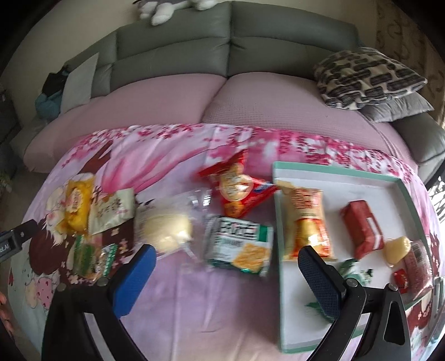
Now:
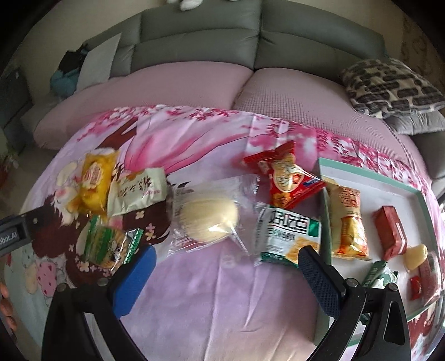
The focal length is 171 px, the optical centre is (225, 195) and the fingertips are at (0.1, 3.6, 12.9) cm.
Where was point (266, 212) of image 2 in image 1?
[215, 222]
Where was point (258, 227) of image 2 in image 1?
[209, 236]
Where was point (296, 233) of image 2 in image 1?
[244, 240]
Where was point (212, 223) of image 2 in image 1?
[163, 236]
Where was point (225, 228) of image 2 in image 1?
[175, 240]
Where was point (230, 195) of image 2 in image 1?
[177, 210]
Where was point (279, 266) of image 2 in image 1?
[234, 272]
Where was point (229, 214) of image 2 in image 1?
[178, 227]
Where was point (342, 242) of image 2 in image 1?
[296, 245]
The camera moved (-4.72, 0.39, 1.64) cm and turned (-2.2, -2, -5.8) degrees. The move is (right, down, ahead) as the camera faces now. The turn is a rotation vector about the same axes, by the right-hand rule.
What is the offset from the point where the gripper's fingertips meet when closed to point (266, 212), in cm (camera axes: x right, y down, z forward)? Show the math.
Match in image 1: (215, 222)
Lens distortion: small
With the camera's turn undone = (215, 222) rotated by (2.2, 2, 5.8) degrees = (219, 214)
Parallax in x = 219 − 266 = -47 px
Pixels from centre = 219 − 225 = -6 px
Depth = (focal length × move right − pixels from centre × move ahead) / parallax = (171 × (-4.72) − (-6) × 1.64) / (-47) = (-807.12 − (-9.84)) / (-47) = -797.28 / (-47) = 17.0 cm
Right of the camera = (x − centre x) × depth / focal length = (266 − 225) × 17.0 / 171 = 4.1 cm
Down from the camera = (y − centre y) × depth / focal length = (212 − 195) × 17.0 / 171 = 1.7 cm
From the fingertips = (right, down, depth) − fingertips = (4.1, 1.7, 17.0) − (0.1, 3.6, 12.9) = (4.0, -1.9, 4.1) cm
Between the fingers? no
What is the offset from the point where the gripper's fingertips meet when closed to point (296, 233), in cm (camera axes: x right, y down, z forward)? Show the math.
Match in image 1: (244, 240)
Lens distortion: too large to triangulate
Depth ≈ 15.1 cm
Right of the camera ≈ 6.7 cm
Down from the camera ≈ 3.6 cm
From the fingertips = (right, down, depth) − fingertips = (6.7, 3.6, 15.1) − (0.1, 3.6, 12.9) = (6.6, 0.0, 2.2) cm
Between the fingers? no
